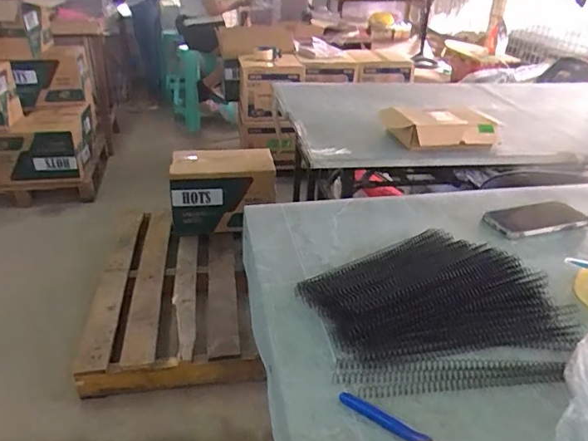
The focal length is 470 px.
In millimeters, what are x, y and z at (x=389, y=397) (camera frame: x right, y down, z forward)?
(98, 180, 483)

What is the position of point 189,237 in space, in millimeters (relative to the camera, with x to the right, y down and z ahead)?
(-504, 80, 2291)

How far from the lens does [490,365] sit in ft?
1.71

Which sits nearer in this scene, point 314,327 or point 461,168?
point 314,327

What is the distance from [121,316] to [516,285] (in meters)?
1.42

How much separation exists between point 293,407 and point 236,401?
3.614ft

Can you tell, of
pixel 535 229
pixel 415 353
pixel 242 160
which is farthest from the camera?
pixel 242 160

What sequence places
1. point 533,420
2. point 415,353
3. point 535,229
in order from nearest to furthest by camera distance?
point 533,420 < point 415,353 < point 535,229

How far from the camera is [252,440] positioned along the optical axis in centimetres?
136.7

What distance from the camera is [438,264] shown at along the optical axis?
25.23 inches

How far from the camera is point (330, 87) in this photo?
2306 millimetres

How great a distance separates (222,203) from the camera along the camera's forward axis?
219.9cm

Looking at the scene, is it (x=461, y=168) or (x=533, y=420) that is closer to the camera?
(x=533, y=420)

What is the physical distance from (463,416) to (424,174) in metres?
1.20

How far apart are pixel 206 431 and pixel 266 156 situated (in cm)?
123.8

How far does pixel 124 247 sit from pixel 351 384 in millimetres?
1850

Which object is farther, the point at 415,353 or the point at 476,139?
the point at 476,139

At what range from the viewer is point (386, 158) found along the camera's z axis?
1.48m

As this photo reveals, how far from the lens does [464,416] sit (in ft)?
1.53

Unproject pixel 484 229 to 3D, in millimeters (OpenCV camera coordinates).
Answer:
(330, 16, 820)

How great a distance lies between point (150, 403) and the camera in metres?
1.50

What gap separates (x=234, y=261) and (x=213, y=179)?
1.293ft

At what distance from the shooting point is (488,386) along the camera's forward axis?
501 millimetres
